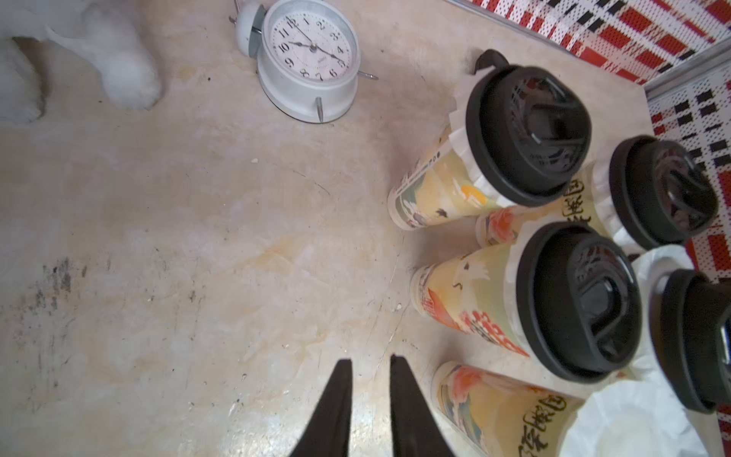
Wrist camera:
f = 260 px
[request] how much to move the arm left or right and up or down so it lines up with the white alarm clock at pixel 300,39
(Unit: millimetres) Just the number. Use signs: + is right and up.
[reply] -73, 131
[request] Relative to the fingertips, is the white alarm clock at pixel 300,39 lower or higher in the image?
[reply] higher
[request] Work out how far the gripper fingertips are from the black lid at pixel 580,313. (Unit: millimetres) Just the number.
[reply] 110
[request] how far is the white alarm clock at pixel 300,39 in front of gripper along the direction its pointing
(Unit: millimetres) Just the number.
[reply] 269
